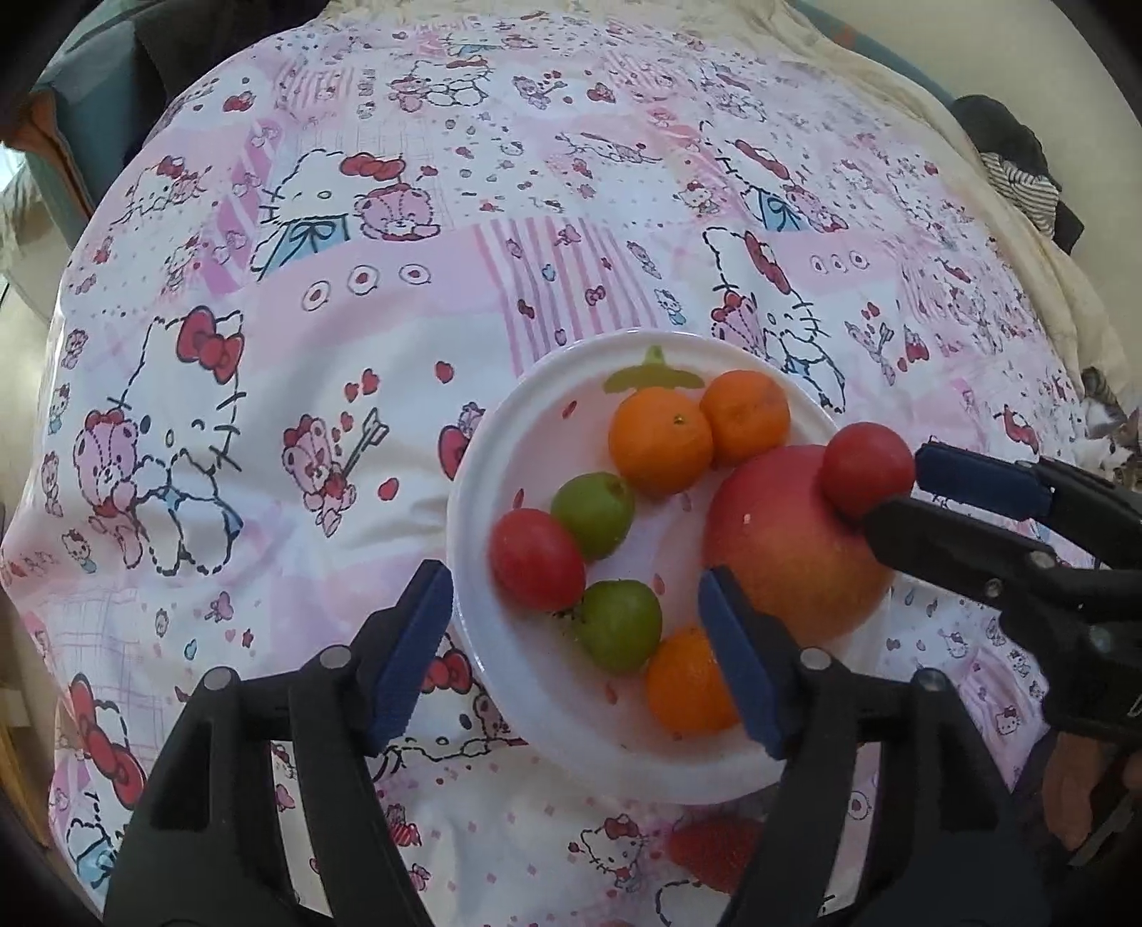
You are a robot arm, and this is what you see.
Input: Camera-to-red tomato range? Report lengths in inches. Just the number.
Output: 5.4
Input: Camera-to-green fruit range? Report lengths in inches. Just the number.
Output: 5.4
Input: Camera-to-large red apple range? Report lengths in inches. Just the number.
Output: 4.9
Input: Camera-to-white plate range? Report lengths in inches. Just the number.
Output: 4.7
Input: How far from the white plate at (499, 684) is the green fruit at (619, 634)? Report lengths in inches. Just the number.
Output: 1.7
